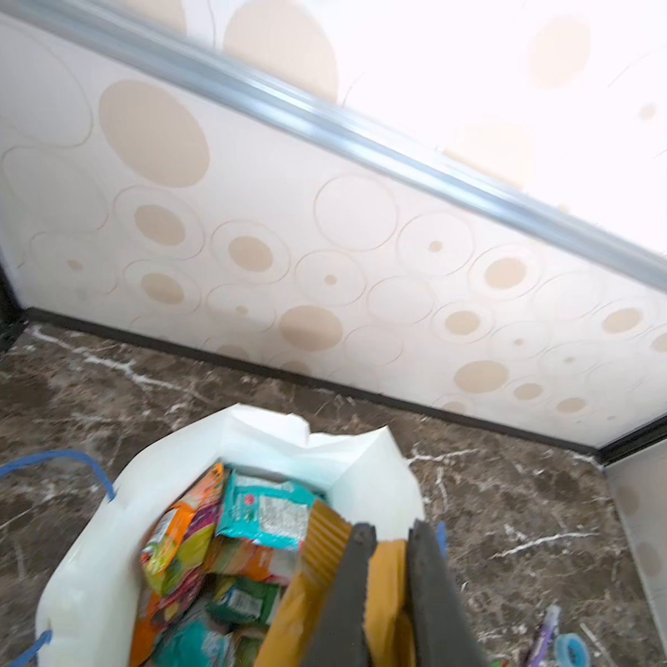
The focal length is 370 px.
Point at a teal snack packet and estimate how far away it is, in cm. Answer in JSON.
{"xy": [265, 508], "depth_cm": 41.8}
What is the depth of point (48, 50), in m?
0.34
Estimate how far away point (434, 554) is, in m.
0.08
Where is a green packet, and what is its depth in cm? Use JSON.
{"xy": [247, 601], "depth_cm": 40.8}
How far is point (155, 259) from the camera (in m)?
0.51
